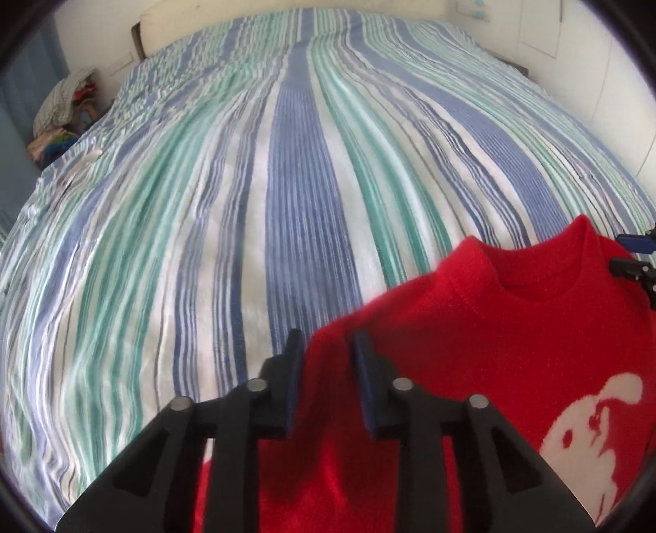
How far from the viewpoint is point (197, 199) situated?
0.18 meters

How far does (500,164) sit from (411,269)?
15.6 cm

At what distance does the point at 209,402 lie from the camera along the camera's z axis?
2.72 inches

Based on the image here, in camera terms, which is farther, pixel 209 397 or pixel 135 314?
pixel 135 314

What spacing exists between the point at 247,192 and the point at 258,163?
3.7cm

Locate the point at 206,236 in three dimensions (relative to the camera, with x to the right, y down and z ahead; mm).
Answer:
(-81, -24, 161)

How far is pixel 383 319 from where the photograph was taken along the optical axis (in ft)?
0.37

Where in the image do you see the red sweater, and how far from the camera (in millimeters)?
(492, 340), 101 millimeters

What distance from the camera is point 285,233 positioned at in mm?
155

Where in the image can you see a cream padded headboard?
(213, 16)

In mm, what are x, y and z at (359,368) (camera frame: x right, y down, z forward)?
(13, 36, 88)

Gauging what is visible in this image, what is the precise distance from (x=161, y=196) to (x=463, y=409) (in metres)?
0.27

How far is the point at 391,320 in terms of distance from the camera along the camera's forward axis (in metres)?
0.11

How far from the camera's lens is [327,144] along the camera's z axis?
0.20 meters

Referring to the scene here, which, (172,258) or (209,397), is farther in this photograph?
(172,258)

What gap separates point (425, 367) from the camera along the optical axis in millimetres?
100

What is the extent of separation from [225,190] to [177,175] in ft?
0.26

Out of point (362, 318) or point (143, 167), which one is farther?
point (143, 167)

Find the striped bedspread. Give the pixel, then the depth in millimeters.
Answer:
[254,213], 167 millimeters

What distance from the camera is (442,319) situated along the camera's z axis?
0.358 ft
